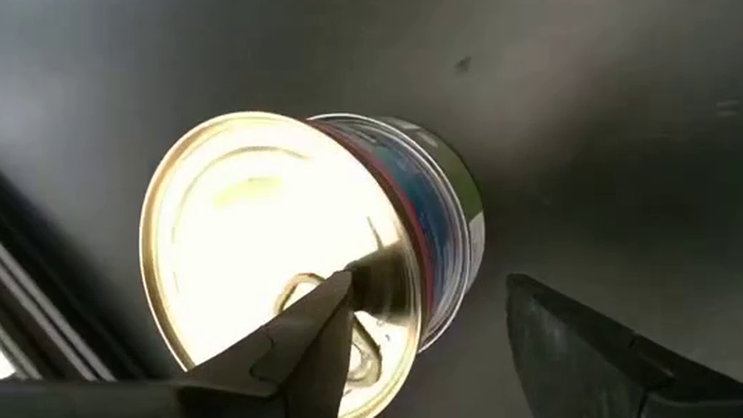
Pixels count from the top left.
The gold lid - up or down from the gripper's centerline in the wrist image? Return JSON. Answer: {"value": "up"}
Checking: how far is the gold lid from my camera right now? Answer in mm. Return JSON. Answer: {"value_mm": 103}
left or right of the jaws: the gold lid
Return JSON. Answer: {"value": "left"}
